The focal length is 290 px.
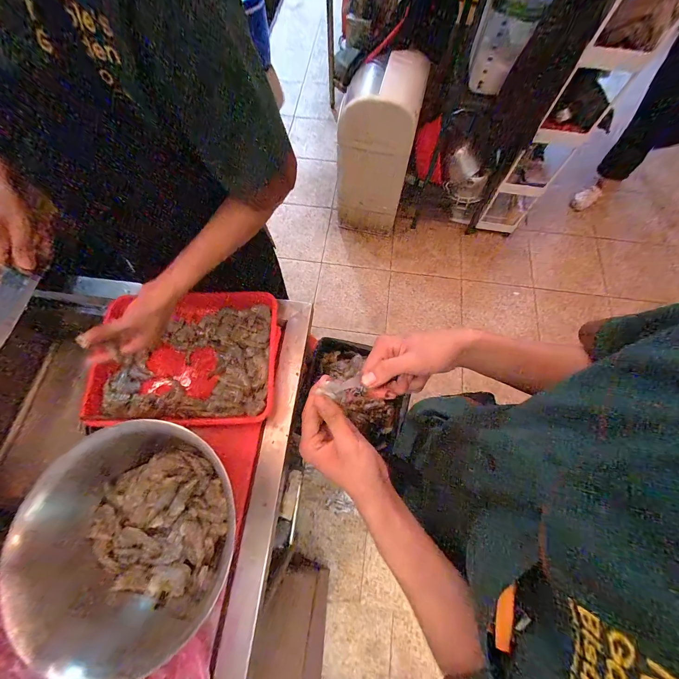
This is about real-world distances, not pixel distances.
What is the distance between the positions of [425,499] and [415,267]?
1523 millimetres

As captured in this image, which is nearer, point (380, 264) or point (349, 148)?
point (349, 148)

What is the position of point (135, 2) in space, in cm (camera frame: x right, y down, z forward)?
(-21.1, -35.0, 30.5)

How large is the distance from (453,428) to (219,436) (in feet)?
1.36

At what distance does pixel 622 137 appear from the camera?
1593mm

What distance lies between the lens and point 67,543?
47.0 cm

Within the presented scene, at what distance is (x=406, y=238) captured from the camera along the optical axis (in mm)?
1797

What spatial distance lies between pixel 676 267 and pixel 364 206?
6.026ft

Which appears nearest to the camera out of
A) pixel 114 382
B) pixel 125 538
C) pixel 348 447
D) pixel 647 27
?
pixel 348 447

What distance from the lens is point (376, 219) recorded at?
1.75 metres

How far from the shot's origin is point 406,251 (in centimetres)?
179.3

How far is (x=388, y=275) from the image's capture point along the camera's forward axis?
1.70m

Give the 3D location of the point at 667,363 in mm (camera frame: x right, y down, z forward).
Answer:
(338, 25, 304)

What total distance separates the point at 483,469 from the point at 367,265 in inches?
57.48

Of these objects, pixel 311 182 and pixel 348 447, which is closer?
pixel 348 447

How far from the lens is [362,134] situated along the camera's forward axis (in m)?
1.27

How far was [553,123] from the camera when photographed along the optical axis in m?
1.19

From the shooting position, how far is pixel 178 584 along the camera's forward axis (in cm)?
46.5

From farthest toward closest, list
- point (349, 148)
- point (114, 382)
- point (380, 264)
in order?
point (380, 264) → point (349, 148) → point (114, 382)

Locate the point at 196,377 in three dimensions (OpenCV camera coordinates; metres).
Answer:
(-0.292, 0.078, 0.604)

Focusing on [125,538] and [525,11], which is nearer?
[125,538]

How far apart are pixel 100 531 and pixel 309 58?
110.32 inches

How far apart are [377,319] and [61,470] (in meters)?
1.34
